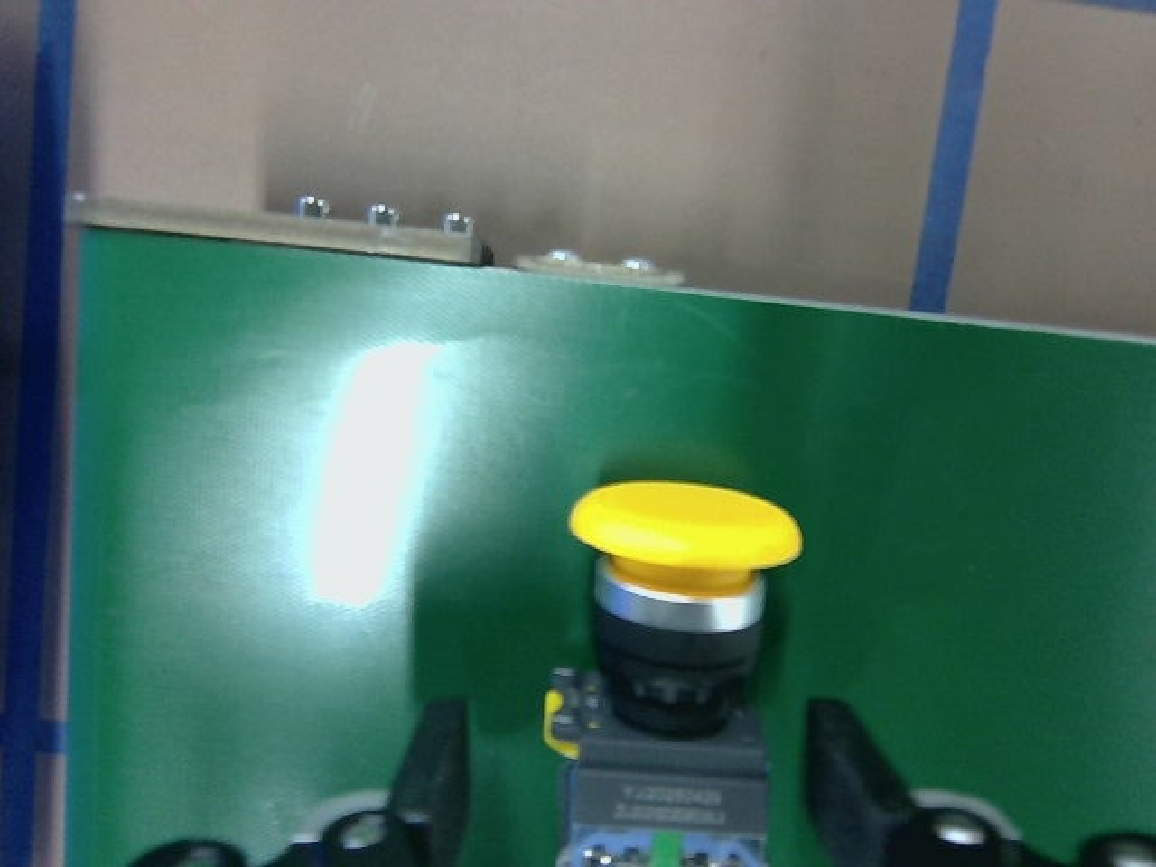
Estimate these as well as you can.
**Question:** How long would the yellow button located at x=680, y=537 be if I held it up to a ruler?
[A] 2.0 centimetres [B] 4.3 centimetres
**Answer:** B

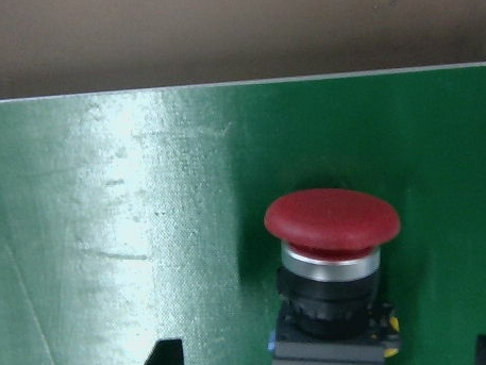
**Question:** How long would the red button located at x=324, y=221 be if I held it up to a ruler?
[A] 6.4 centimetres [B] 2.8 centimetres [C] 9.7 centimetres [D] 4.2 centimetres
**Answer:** D

